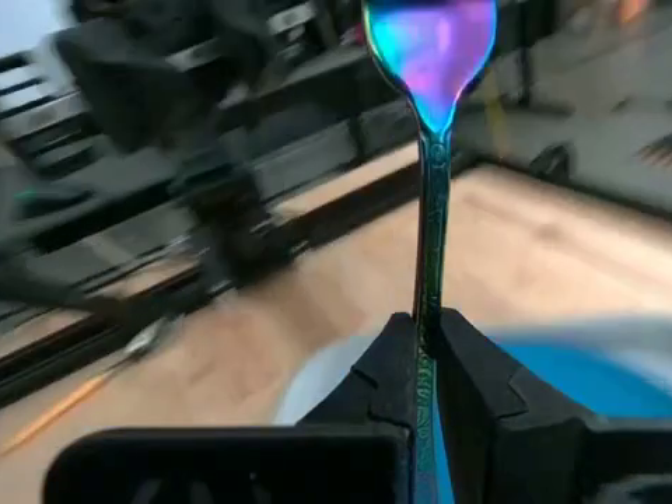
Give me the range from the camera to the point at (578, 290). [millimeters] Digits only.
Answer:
406
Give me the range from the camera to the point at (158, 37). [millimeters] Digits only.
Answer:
249
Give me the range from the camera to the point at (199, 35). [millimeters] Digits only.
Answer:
254
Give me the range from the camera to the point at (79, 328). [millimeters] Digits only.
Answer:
564
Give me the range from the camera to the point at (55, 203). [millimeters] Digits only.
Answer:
818
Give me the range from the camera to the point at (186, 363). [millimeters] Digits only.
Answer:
485
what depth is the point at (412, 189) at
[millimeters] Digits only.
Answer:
653
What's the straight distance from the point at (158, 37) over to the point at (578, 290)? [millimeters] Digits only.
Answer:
387
